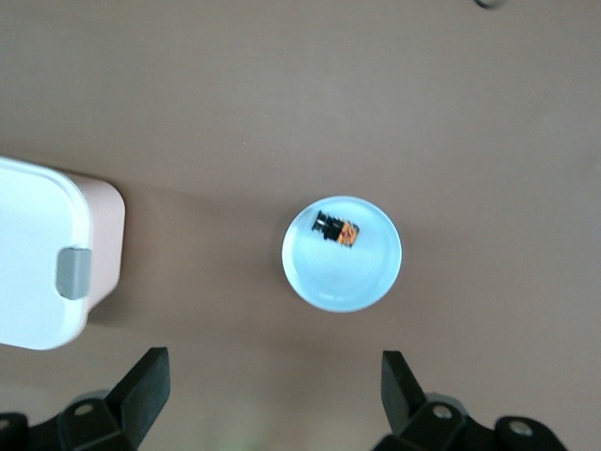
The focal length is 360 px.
(1) whats closer to the camera the spot at pixel (x=311, y=125) or the spot at pixel (x=162, y=342)
Solution: the spot at pixel (x=311, y=125)
(2) Can you tell how far the spot at pixel (x=79, y=62) is from the camera?
Solution: 54.5 cm
(3) Could you estimate how far the spot at pixel (x=212, y=215) is from the camera?
Solution: 57.9 cm
(4) The spot at pixel (x=115, y=323) and the spot at pixel (x=79, y=62): distance?
Solution: 42.5 cm
(5) What is the true 3D distance from the spot at pixel (x=258, y=147) to the spot at pixel (x=212, y=215)?
Solution: 13.1 cm
(6) Tell me how far it is between the spot at pixel (x=390, y=196) and the spot at pixel (x=311, y=125).
Solution: 16.1 cm
(7) Under 44 cm from the camera, the spot at pixel (x=258, y=147)?
Solution: nope
